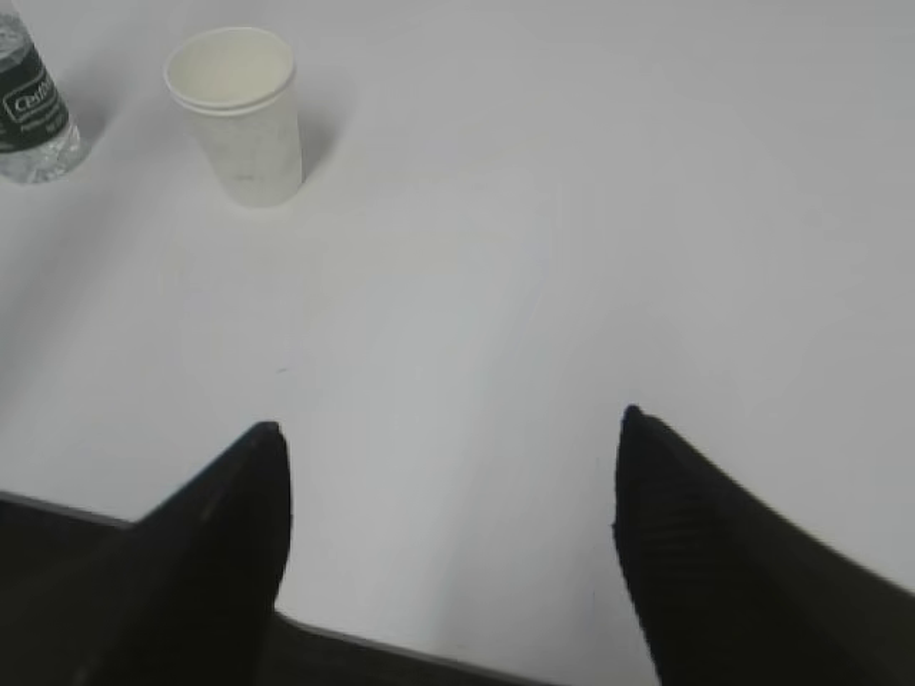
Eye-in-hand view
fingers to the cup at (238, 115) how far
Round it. 33 cm.
